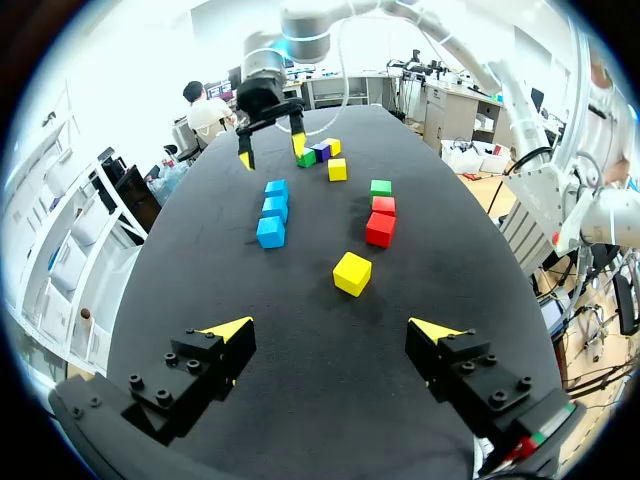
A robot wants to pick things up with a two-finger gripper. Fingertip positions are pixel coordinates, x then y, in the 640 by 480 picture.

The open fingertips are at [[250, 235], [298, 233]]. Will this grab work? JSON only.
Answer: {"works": true}

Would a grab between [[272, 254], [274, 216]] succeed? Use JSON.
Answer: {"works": false, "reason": "blocked"}

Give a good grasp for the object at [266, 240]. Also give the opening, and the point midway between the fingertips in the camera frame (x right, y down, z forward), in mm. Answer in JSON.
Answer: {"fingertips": [[256, 239], [291, 233]], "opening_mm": 52, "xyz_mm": [-78, -11, 287]}

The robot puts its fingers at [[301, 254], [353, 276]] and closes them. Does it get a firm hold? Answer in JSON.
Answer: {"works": false, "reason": "finger_hits_object"}

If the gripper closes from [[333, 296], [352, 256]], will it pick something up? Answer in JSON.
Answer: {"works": true}

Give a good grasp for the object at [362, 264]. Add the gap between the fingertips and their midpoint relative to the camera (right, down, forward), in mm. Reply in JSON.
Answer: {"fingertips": [[325, 267], [381, 291]], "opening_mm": 71, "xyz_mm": [26, 39, 233]}

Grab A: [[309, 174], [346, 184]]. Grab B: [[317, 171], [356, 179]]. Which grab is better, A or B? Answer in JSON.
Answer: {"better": "B", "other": "slips"}

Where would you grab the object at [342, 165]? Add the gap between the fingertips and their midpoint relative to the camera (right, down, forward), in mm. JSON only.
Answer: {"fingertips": [[323, 175], [351, 173]], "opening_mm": 51, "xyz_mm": [15, -129, 371]}

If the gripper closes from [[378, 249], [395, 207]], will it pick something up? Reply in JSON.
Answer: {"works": true}

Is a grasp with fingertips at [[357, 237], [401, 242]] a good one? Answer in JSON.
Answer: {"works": true}

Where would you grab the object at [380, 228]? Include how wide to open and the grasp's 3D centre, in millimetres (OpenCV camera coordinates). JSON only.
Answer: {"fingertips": [[363, 222], [402, 228]], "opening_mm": 54, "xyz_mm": [72, -26, 280]}

